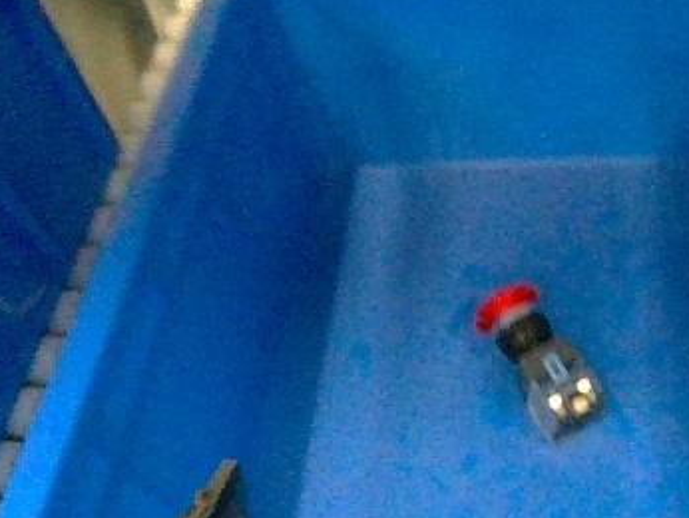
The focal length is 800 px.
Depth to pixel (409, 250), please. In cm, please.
50 cm.
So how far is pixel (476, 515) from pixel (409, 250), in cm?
18 cm.
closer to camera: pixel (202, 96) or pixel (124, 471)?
Pixel (124, 471).
